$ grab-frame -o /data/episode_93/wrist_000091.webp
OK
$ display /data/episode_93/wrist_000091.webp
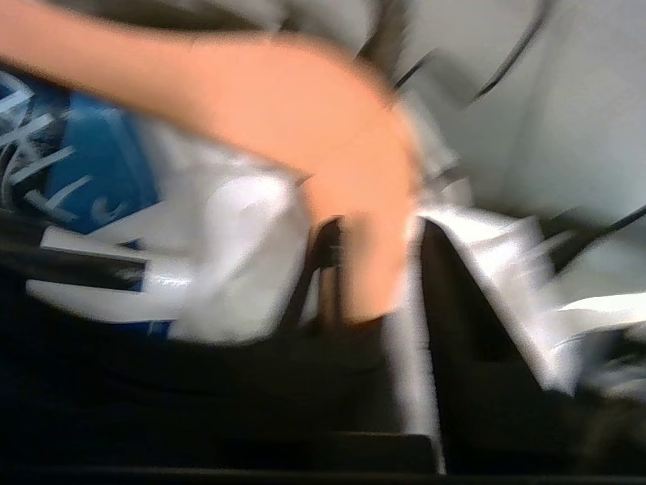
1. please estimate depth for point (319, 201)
In camera coordinates, point (319, 201) has a depth of 0.146 metres.
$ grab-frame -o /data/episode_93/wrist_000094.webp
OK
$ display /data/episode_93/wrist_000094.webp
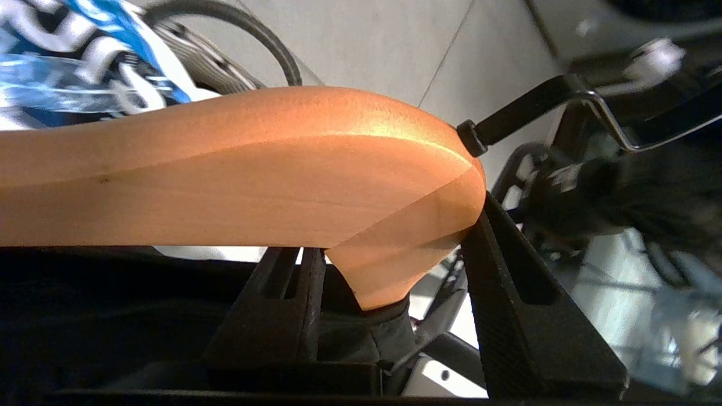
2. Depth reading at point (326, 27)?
The camera depth at point (326, 27) is 0.847 metres.
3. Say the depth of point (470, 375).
Measured from the camera, point (470, 375) is 0.371 metres away.
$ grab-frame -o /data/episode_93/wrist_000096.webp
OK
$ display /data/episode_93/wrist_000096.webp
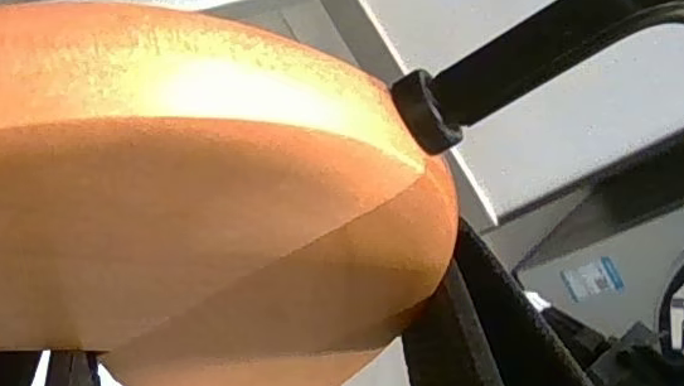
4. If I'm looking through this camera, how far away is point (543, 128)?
The camera sees point (543, 128) at a depth of 1.604 metres.
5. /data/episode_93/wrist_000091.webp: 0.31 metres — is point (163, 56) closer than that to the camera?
yes
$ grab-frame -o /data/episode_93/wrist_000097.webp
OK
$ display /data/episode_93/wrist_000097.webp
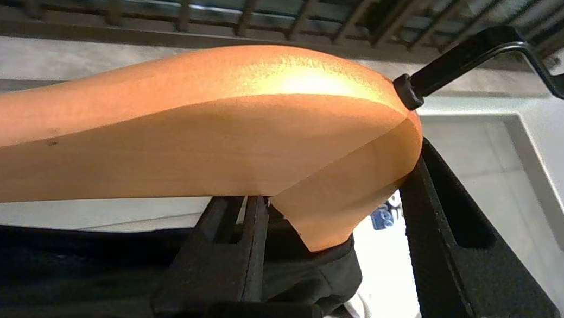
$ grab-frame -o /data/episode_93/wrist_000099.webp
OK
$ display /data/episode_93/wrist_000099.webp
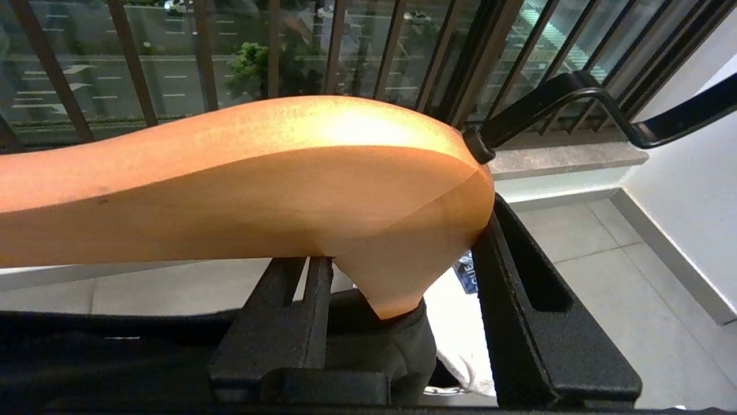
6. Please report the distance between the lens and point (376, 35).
Relative to the camera, point (376, 35) sits at a depth of 0.835 metres.
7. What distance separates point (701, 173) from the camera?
Seen from the camera, point (701, 173) lies at a depth of 1.318 metres.
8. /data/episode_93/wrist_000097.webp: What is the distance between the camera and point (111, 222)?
From where the picture was taken, point (111, 222) is about 0.910 metres away.
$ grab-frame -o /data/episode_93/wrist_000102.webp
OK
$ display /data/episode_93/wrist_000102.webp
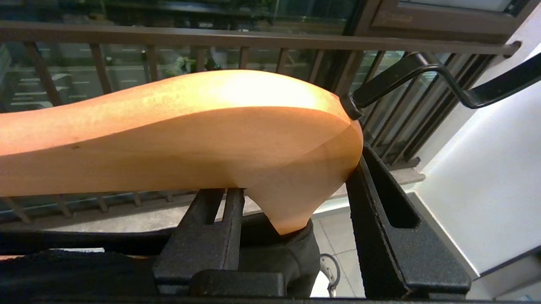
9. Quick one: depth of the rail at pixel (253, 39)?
Relative to the camera, the rail at pixel (253, 39) sits at a depth of 0.791 metres.
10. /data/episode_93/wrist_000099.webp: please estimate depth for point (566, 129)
The distance from the camera to point (566, 129) is 1.308 metres.
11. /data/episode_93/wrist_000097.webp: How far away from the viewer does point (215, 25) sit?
Point (215, 25) sits 0.799 metres from the camera.
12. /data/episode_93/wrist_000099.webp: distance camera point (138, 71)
The z-distance from the camera to point (138, 71) is 0.707 metres.
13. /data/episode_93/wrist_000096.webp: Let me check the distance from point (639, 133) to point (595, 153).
The vector from point (639, 133) to point (595, 153) has a length of 0.080 metres.
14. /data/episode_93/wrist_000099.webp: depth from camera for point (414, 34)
From the lens, point (414, 34) is about 0.873 metres away.
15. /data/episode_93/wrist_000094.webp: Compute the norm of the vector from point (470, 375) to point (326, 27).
The distance from point (470, 375) to point (326, 27) is 0.772 metres.
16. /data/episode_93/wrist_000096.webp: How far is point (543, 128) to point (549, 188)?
Point (543, 128) and point (549, 188) sit about 0.114 metres from each other.
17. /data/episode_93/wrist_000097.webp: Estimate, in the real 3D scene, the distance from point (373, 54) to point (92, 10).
In the real scene, point (373, 54) and point (92, 10) are separated by 0.690 metres, point to point.
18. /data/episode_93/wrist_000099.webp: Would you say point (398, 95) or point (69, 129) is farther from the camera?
Looking at point (398, 95) and point (69, 129), the one further back is point (398, 95).
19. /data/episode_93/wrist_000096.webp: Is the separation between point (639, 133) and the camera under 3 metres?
yes
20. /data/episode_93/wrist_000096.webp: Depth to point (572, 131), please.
The camera depth at point (572, 131) is 1.581 metres.
